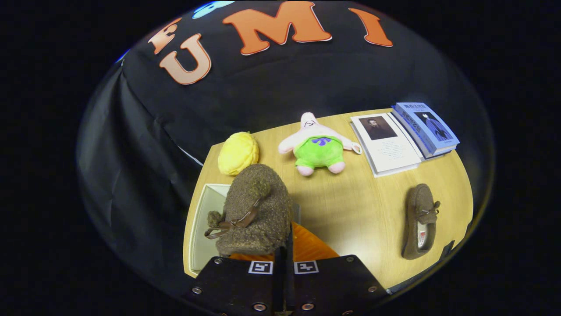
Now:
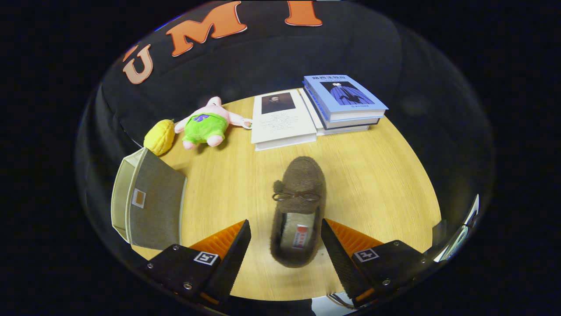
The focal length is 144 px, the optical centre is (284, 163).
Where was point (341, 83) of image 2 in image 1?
[427, 114]
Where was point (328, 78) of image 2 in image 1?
[415, 107]
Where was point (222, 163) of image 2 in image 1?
[344, 190]
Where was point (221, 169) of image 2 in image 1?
[346, 196]
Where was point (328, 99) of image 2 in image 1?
[429, 133]
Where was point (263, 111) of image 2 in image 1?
[371, 137]
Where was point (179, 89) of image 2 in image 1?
[251, 97]
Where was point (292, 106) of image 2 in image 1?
[394, 133]
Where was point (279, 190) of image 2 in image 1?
[420, 214]
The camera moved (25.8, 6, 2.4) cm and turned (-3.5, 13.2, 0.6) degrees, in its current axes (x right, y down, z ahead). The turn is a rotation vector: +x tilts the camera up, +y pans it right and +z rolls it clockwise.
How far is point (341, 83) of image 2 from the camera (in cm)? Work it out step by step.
Match in image 1: (427, 114)
Lens distortion: too large to triangulate
Estimated depth ≈ 37.4 cm
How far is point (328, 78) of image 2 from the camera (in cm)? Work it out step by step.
Match in image 1: (415, 107)
Lens distortion: too large to triangulate
Estimated depth ≈ 40.3 cm
